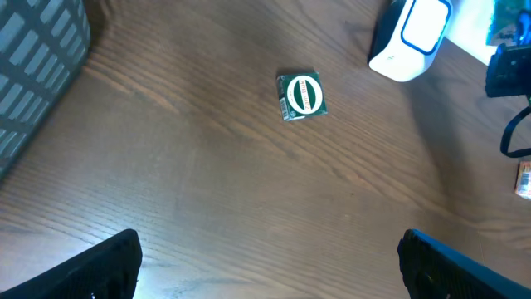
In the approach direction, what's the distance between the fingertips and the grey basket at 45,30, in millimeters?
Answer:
The grey basket at 45,30: 149 mm.
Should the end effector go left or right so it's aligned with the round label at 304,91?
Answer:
I'd say right.
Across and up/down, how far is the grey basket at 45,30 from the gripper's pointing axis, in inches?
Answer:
It's 6.6 in left and 2.6 in up.
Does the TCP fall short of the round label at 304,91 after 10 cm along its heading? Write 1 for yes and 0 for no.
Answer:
1
